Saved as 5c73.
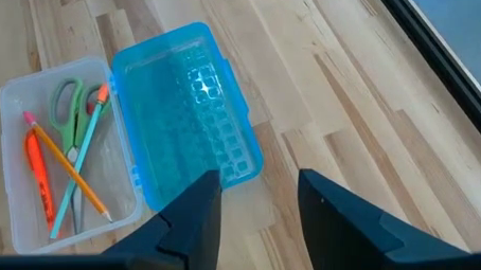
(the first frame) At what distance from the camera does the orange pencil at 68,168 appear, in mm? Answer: 396 millimeters.
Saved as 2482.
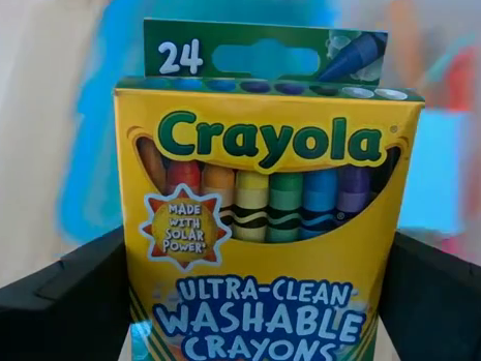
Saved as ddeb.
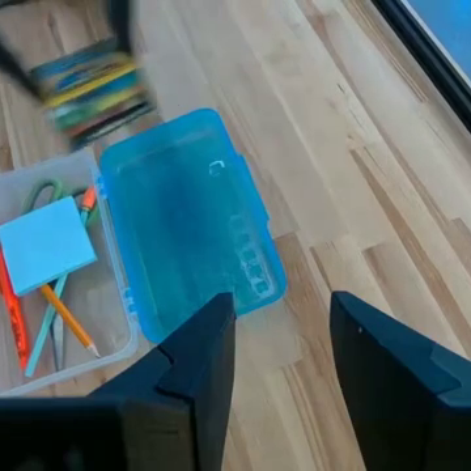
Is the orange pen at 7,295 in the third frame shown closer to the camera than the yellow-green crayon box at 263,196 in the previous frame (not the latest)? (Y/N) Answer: N.
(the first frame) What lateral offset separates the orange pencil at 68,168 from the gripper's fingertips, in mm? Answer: 201 millimeters left.
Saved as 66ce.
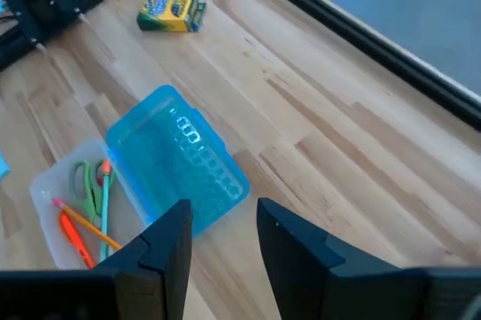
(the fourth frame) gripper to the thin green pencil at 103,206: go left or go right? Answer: Left.
